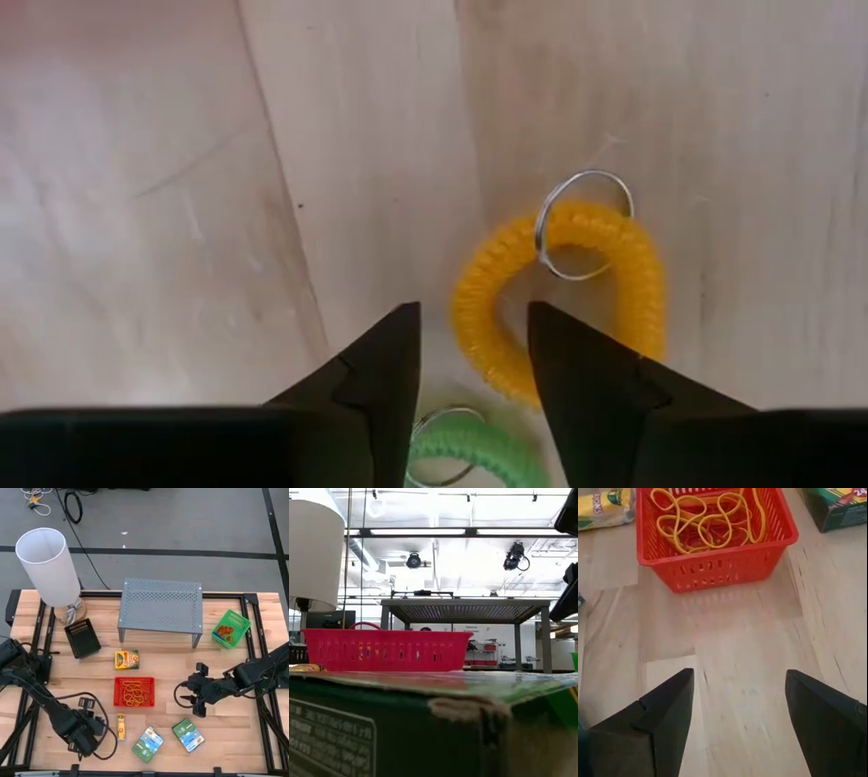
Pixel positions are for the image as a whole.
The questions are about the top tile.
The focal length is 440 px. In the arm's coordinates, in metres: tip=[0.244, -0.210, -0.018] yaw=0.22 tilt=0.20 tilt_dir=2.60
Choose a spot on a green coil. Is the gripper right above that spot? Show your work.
Green coil: pixel (455, 445)
Spot straight below the gripper: (478, 324)
Gap right in the picture: about -0.006 m
Gap up in the picture: about -0.030 m
Picture right, in the arm's axes = (cos(yaw), sin(yaw)) = (cos(0.22), sin(0.22)) = (0.976, 0.218)
Picture up, in the arm's axes = (-sin(yaw), cos(yaw)) = (-0.218, 0.976)
Move = gap right * picture right + gap up * picture up = -0.006 * (0.976, 0.218) + (-0.030) * (-0.218, 0.976) = (0.001, -0.031) m
Goal = tip + move = (0.244, -0.210) + (0.001, -0.031) = (0.245, -0.241) m
Length of the move = sqrt(0.001^2 + (-0.031)^2) = 0.031 m
Lined up (within 0.02 m)? 0.031 >= 0.02, so no
